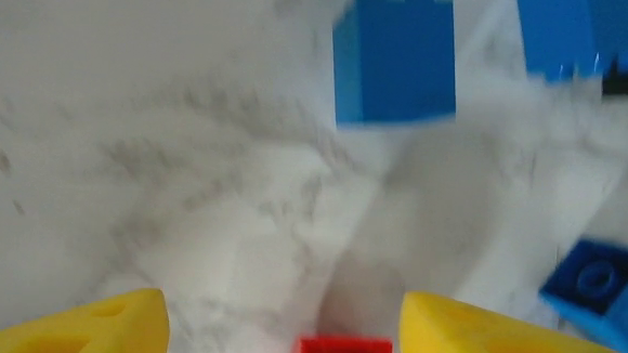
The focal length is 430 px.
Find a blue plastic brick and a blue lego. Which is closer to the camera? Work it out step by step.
Blue plastic brick: at (393, 41), depth ≈ 13.1 cm
Blue lego: at (586, 289), depth ≈ 16.0 cm
Comparison: 13.1 < 16.0
Closer: blue plastic brick
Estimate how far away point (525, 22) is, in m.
0.166
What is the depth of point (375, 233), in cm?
16.6
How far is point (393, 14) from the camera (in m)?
0.130
